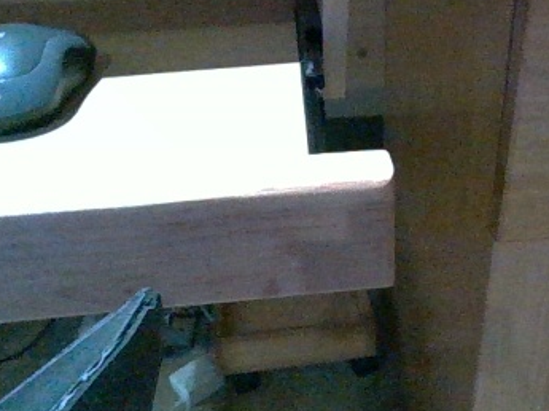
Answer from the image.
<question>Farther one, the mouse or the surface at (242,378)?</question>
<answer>The surface at (242,378).</answer>
